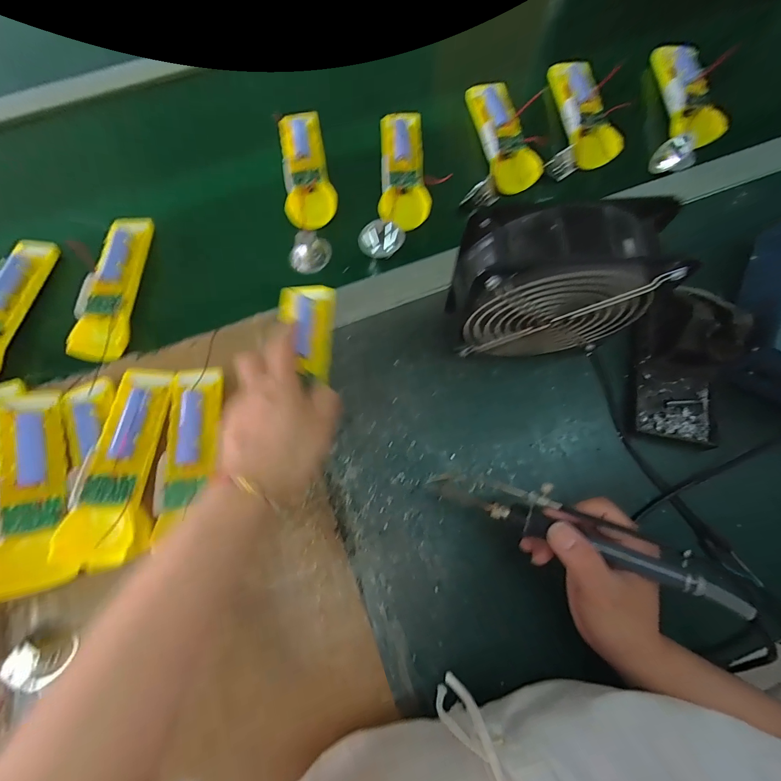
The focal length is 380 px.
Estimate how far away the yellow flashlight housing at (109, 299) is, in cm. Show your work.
Endpoints: (131, 218), (91, 362)
True size ≈ 15.6 cm
Apparent size = √((131 − 91)² + (362 − 218)²) = 149 px
Depth = focal length × true size / apparent size = 380 × 15.6 / 149 = 39.8 cm
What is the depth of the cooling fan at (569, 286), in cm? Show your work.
Endpoints: (452, 280), (695, 268)
True size ≈ 19.7 cm
Apparent size = √((695 − 452)² + (280 − 268)²) = 243 px
Depth = focal length × true size / apparent size = 380 × 19.7 / 243 = 30.8 cm
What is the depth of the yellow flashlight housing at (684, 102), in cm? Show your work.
Endpoints: (662, 45), (707, 145)
True size ≈ 11.7 cm
Apparent size = √((707 − 662)² + (145 − 45)²) = 110 px
Depth = focal length × true size / apparent size = 380 × 11.7 / 110 = 40.4 cm
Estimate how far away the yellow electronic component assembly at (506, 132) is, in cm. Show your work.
Endpoints: (483, 83), (525, 190)
True size ≈ 12.8 cm
Apparent size = √((525 − 483)² + (190 − 83)²) = 115 px
Depth = focal length × true size / apparent size = 380 × 12.8 / 115 = 42.3 cm
